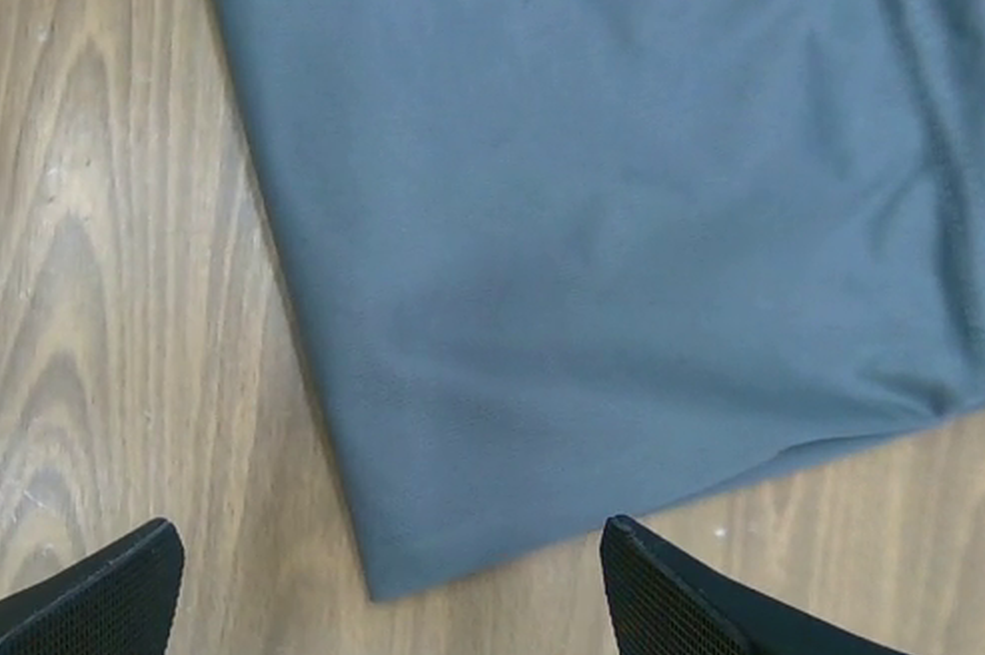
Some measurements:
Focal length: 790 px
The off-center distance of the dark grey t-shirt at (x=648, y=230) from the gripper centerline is 7.3 cm right.
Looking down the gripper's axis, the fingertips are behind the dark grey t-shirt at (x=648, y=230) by 10.7 cm.
